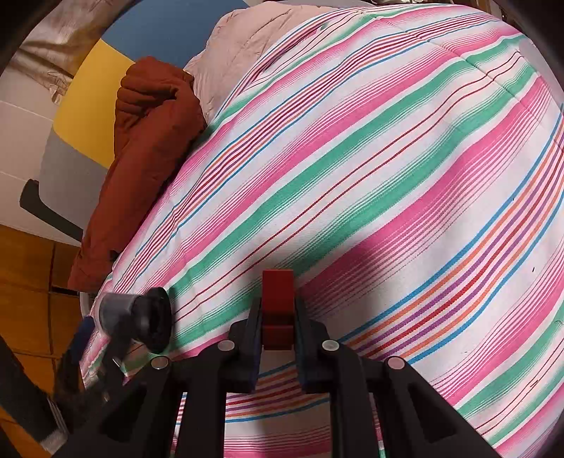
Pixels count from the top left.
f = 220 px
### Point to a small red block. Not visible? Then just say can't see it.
(277, 299)

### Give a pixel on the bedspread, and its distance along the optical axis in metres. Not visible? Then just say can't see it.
(387, 176), 0.111 meters

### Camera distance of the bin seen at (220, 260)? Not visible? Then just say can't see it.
can't see it

